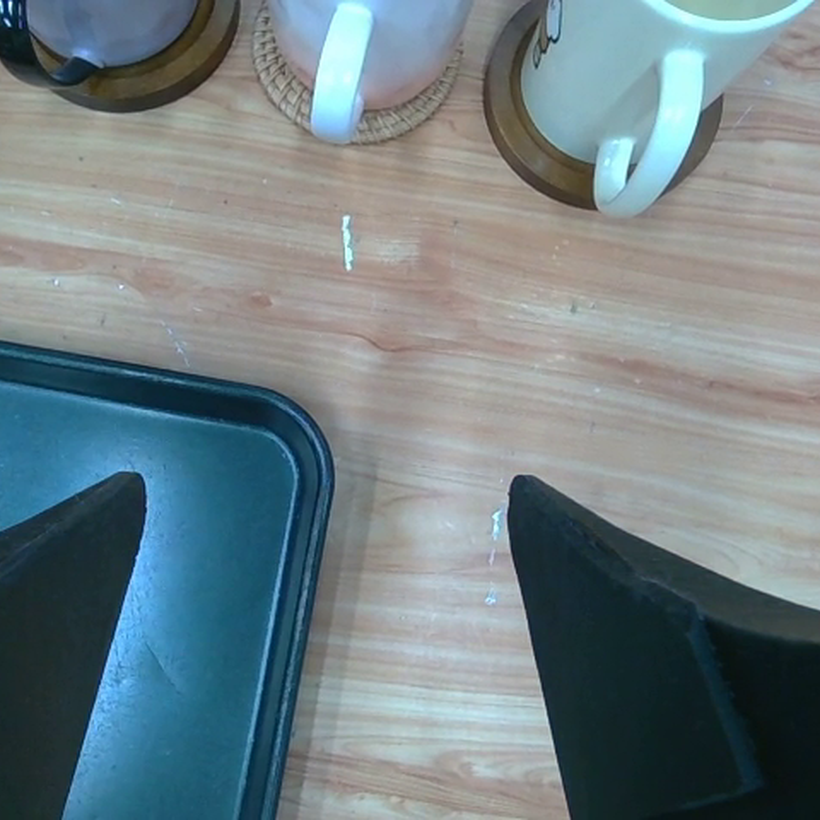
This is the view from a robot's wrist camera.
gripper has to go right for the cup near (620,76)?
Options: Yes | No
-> Yes
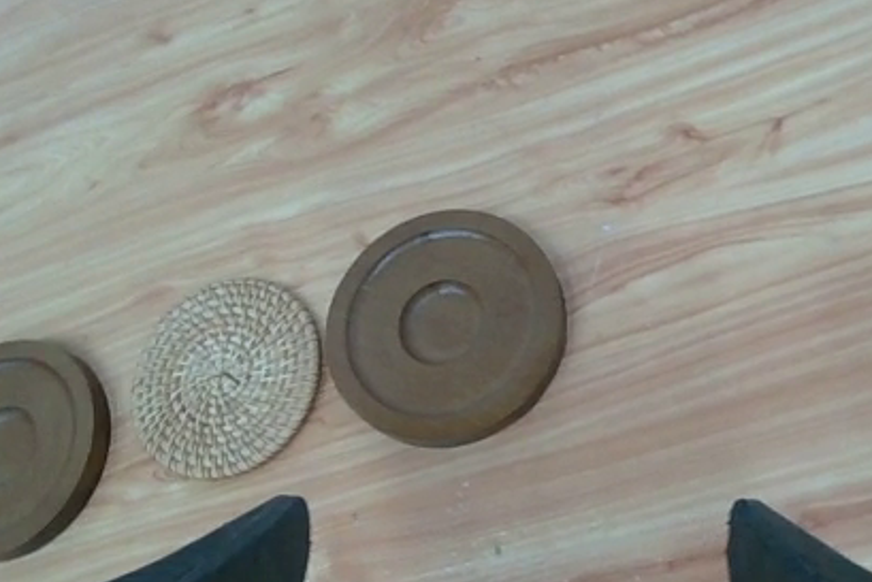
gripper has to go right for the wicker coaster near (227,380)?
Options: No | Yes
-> No
